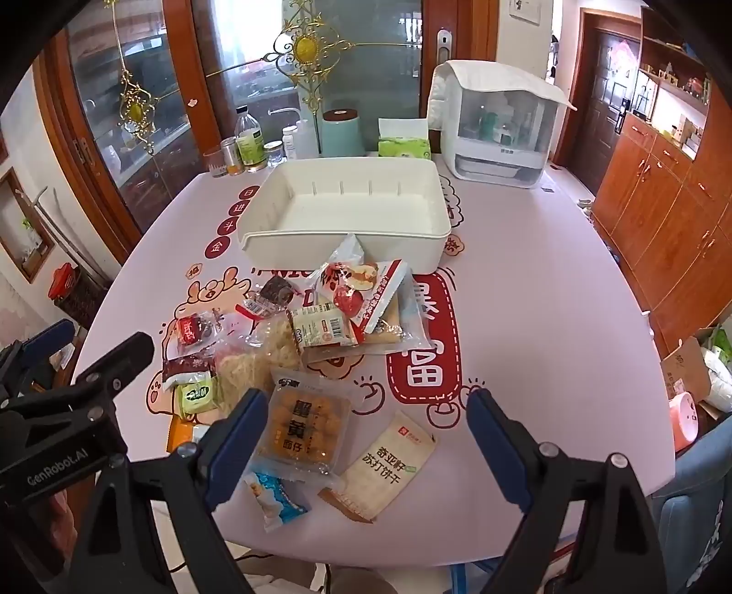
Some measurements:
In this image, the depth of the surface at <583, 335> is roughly 0.34 meters.
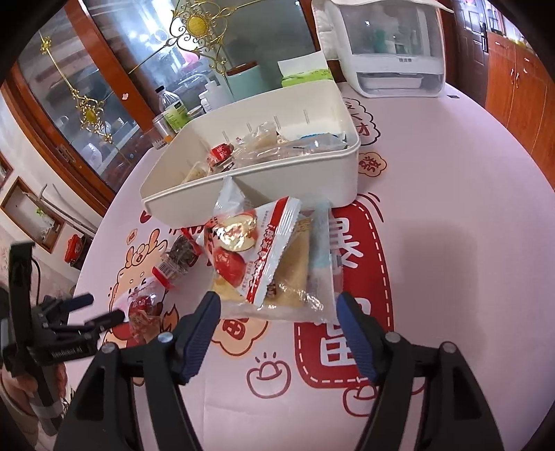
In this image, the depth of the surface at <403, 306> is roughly 0.16 meters.
